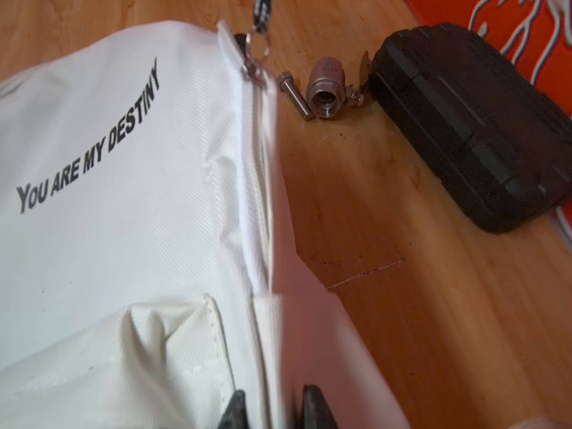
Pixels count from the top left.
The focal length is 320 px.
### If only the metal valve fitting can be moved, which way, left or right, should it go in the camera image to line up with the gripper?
Left

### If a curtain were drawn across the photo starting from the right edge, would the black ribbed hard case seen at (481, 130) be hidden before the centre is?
Yes

